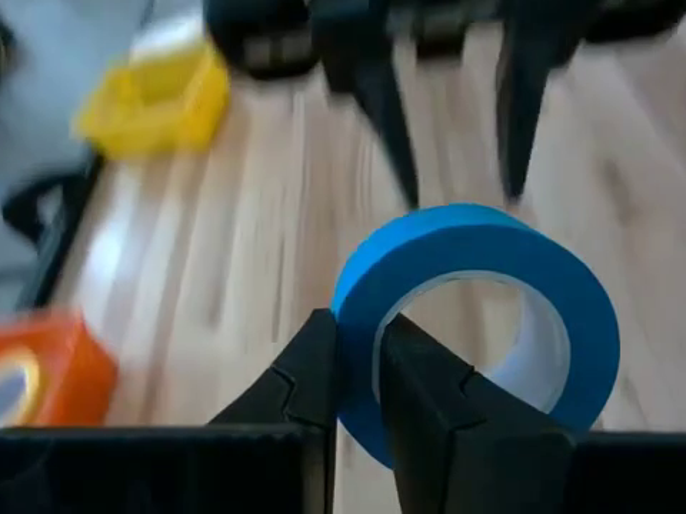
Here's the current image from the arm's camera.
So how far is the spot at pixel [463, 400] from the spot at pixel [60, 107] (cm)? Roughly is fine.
326 cm
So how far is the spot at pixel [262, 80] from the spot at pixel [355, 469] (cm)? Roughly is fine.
21 cm
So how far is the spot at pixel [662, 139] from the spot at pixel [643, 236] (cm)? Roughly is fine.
8 cm
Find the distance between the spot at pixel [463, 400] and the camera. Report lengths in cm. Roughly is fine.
7 cm
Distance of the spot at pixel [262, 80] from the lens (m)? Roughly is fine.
0.22 m
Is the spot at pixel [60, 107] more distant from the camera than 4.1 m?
nope
